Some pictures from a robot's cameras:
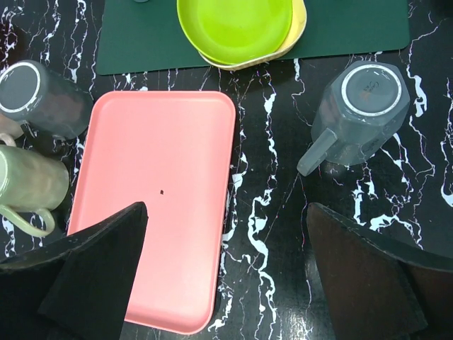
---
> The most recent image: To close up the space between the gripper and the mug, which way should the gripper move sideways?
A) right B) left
B
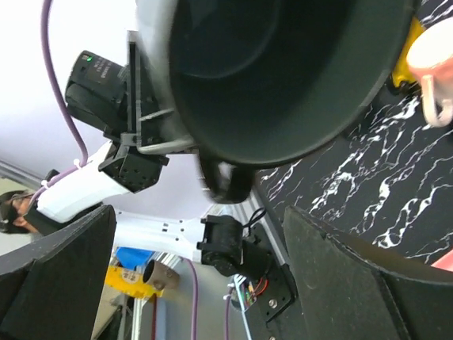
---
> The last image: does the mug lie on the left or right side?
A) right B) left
A
